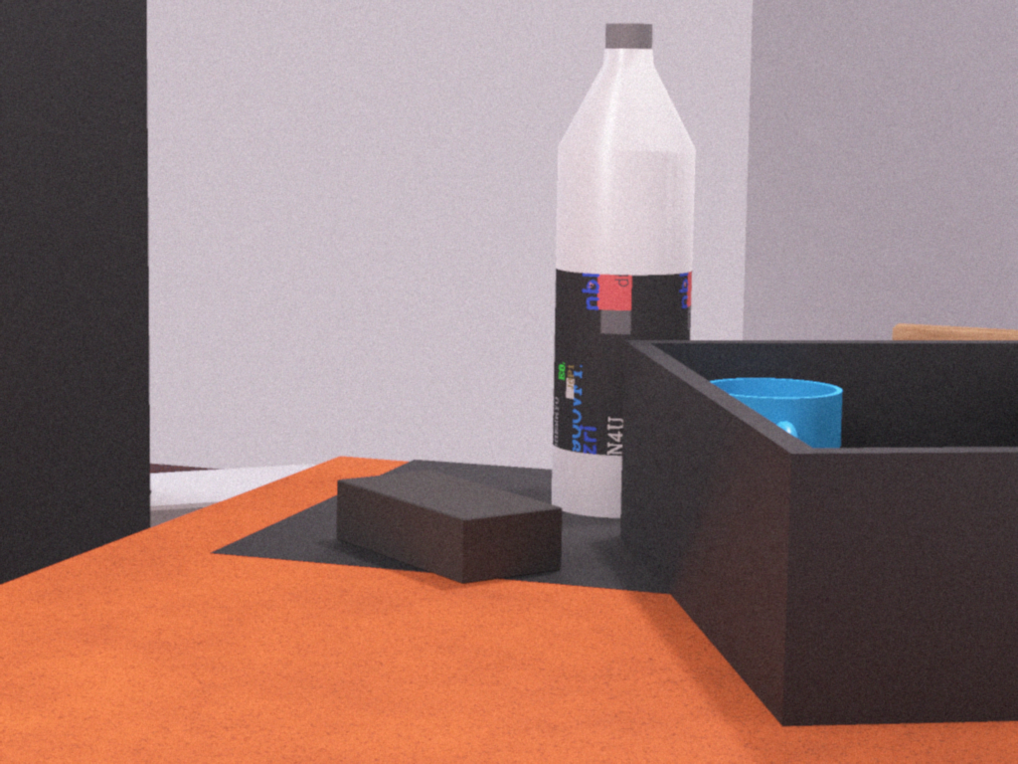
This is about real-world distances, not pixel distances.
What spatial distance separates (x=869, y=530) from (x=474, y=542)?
0.32 metres

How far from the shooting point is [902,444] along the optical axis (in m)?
1.35

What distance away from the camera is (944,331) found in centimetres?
280.1

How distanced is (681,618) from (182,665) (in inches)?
10.46

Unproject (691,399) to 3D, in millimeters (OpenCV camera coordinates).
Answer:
(94, 9, 1139)

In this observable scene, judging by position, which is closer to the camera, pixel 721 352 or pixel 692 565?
pixel 692 565

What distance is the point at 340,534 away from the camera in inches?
51.83

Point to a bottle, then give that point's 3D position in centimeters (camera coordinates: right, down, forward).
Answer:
[615, 260], at (6.7, -7.6, 137.7)

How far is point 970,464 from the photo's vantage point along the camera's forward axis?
94.8cm

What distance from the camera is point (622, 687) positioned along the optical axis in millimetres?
1011

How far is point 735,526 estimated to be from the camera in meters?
1.04

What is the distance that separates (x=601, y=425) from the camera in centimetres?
139.3

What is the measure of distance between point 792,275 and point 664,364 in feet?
16.53

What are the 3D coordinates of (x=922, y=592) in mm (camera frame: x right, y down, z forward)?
(179, 91, 953)

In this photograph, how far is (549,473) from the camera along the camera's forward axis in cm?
155.3

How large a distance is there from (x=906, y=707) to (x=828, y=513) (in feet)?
0.31

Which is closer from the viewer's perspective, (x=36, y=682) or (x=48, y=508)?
(x=36, y=682)

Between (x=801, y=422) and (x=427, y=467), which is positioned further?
(x=427, y=467)
